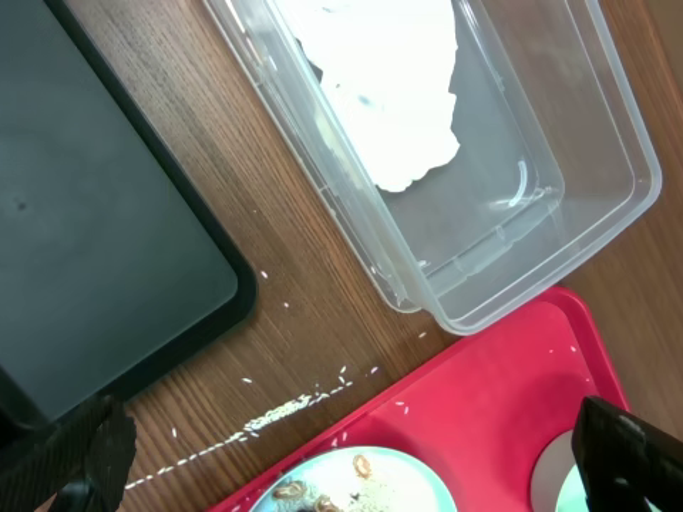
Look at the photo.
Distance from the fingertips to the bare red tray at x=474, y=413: 12.9 inches.
